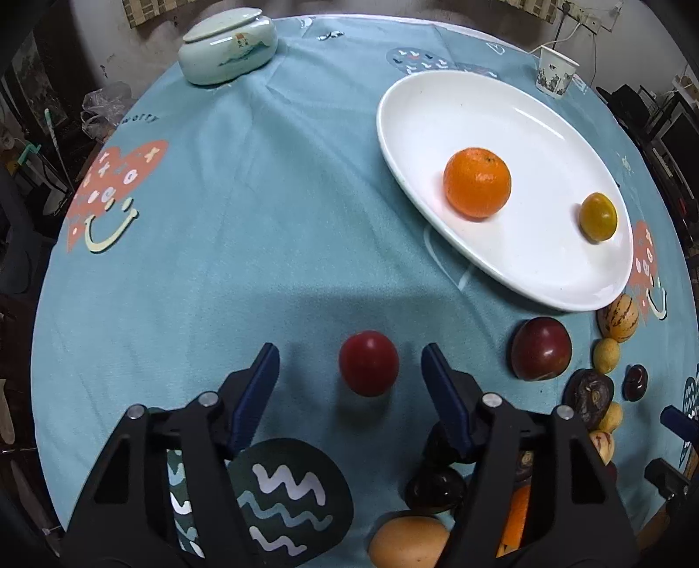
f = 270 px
The distance separating the surface at column 286, row 418 and the surface at column 401, row 229 is roughly 13 centimeters.
Measured from the camera, the white oval plate located at column 437, row 109 is 20 centimeters away.
The vector from the small round red fruit located at column 369, row 369 to the surface at column 235, row 209 has a length of 14 centimeters.
The camera is separated from the small round red fruit located at column 369, row 369 by 12 centimeters.
In this image, the depth of the surface at column 401, row 229 is roughly 16 centimeters.
In this image, the depth of the surface at column 365, row 150 is roughly 19 centimeters.
